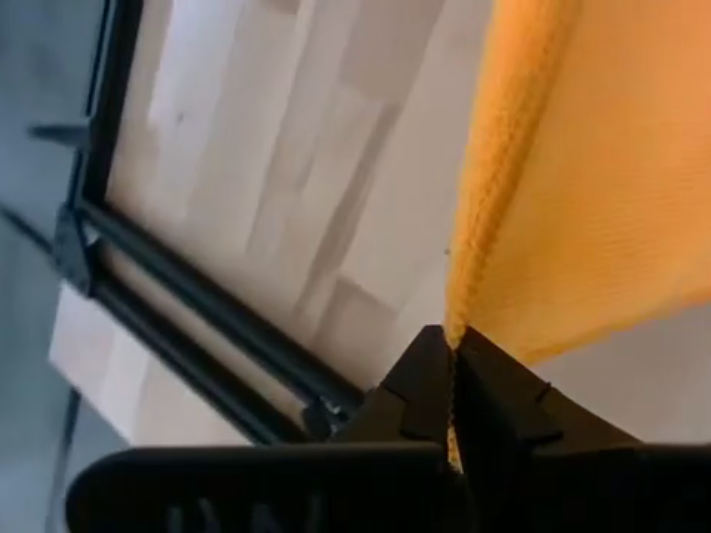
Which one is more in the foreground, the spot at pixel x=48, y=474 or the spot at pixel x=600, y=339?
the spot at pixel x=600, y=339

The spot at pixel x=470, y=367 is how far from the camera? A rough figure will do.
0.08 m

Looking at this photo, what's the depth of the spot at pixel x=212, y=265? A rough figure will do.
0.36 m

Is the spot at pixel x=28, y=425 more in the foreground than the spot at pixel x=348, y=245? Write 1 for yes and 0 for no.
0

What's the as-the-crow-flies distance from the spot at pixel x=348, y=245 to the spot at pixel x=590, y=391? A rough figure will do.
0.16 m

